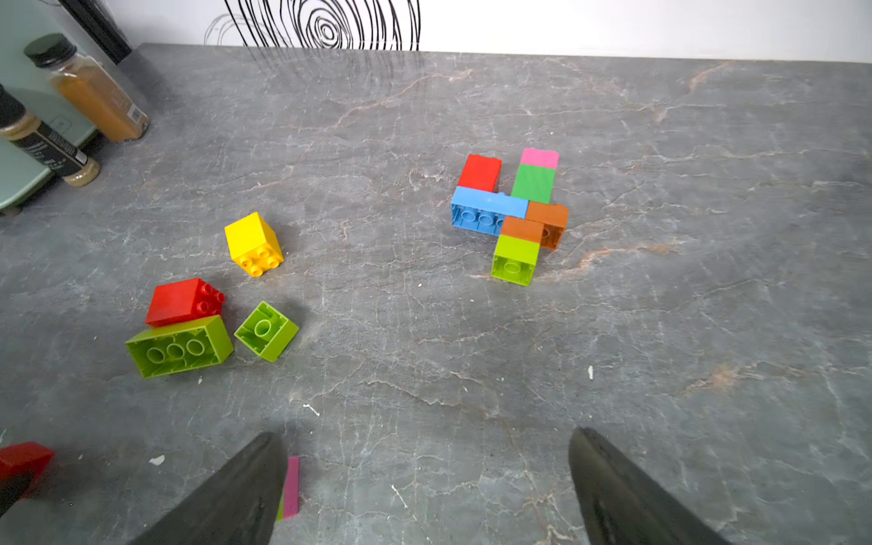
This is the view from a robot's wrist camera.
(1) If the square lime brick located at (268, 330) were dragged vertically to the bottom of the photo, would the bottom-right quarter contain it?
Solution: No
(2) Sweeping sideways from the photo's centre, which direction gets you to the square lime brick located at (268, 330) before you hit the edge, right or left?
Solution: Left
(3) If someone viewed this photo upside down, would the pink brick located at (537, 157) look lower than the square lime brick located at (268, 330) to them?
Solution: Yes
